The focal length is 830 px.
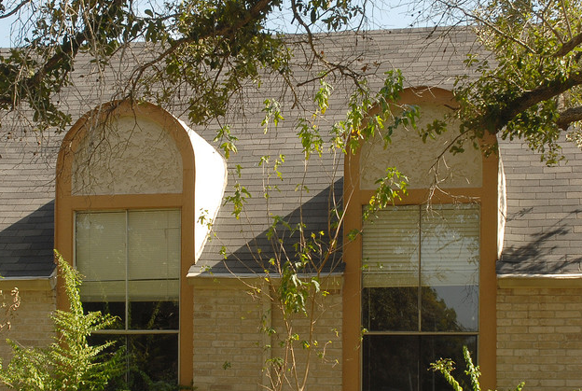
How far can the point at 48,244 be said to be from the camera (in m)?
11.8

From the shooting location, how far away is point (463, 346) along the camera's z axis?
33.8 feet

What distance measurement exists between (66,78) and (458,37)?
8.49 m

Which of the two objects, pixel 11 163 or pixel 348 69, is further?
pixel 11 163

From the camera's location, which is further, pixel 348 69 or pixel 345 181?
pixel 345 181

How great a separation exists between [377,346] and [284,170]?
10.3 ft

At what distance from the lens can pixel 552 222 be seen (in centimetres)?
1101

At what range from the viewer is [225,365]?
34.1ft

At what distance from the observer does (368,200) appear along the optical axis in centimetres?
1067

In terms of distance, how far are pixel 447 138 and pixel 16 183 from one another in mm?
6801

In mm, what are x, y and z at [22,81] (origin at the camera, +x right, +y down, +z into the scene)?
(-2302, -975, 7116)

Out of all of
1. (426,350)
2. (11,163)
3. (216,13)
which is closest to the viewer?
(216,13)

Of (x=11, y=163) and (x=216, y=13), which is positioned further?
(x=11, y=163)

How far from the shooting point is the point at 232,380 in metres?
10.6

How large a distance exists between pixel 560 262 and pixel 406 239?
1890mm

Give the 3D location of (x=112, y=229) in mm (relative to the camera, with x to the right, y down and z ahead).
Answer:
(-2455, 462, 11321)

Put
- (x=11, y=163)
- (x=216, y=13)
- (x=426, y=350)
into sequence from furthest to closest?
(x=11, y=163) → (x=426, y=350) → (x=216, y=13)

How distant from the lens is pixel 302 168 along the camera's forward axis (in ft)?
40.0

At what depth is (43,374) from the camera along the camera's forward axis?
10.3m

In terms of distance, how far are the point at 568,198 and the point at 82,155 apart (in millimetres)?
6543

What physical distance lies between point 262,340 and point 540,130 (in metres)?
4.24

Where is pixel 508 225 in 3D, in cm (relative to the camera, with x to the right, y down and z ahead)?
(288, 40, 1101)

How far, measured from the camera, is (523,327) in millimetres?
10164
